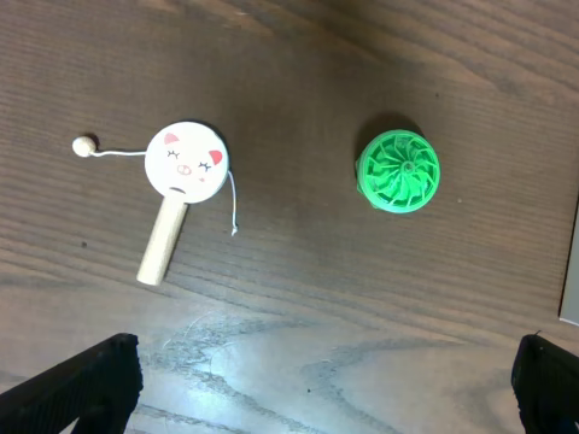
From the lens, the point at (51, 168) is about 25 cm away.
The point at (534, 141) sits 27 cm from the camera.
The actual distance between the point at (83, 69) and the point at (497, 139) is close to 28 cm.
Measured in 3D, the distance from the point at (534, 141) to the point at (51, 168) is 32 cm.
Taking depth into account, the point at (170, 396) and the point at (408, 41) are 28 cm apart.
